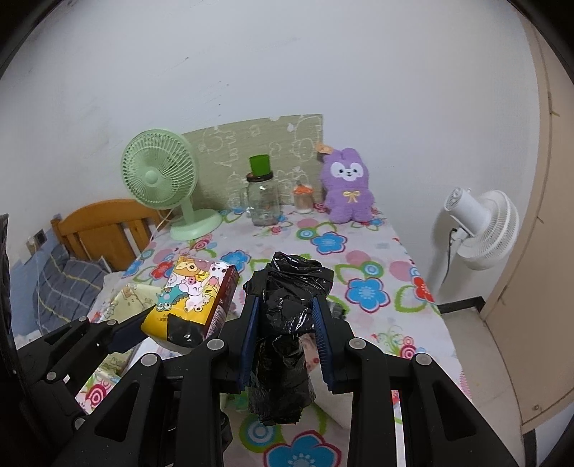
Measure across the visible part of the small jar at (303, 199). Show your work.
True size ≈ 8.6 cm
Endpoints: (303, 183), (304, 212)
Size in the image = √((304 - 303)² + (212 - 183)²) = 29 px
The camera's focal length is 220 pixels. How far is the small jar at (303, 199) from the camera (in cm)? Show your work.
Depth = focal length · true size / size in the image = 220 · 8.6 / 29 = 65.2 cm
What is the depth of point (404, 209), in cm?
69.9
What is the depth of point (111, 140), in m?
0.58
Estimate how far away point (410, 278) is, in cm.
38.0
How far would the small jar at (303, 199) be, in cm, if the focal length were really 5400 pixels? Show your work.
Depth = focal length · true size / size in the image = 5400 · 8.6 / 29 = 1601.4 cm
